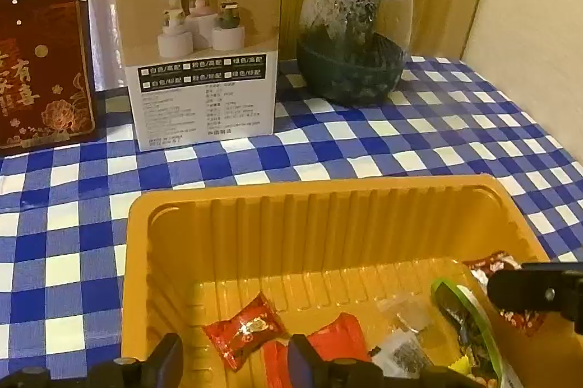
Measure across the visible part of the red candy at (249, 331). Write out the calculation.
Actual span ≈ 4.4 cm
Endpoints: (217, 351), (277, 314)
Span in the image = √((277 - 217)² + (351 - 314)²) = 70 px
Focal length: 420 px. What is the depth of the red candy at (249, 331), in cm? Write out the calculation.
Depth = focal length × actual span / span in the image = 420 × 4.4 / 70 = 26.4 cm
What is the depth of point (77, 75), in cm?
33.7
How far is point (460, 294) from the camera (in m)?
0.250
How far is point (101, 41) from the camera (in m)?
0.464
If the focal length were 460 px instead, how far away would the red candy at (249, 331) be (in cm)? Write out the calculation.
Depth = focal length × actual span / span in the image = 460 × 4.4 / 70 = 28.9 cm
